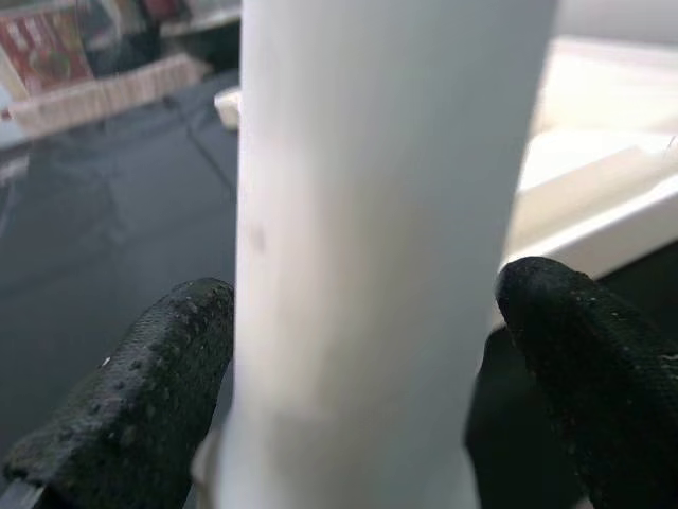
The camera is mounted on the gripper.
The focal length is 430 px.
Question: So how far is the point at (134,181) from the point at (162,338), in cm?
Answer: 57.8

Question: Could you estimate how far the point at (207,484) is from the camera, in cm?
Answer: 8.0

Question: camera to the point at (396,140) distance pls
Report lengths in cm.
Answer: 6.4

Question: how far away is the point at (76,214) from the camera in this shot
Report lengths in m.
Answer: 0.525

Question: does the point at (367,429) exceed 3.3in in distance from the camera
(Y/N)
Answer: N

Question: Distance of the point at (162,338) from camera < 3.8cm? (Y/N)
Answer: N

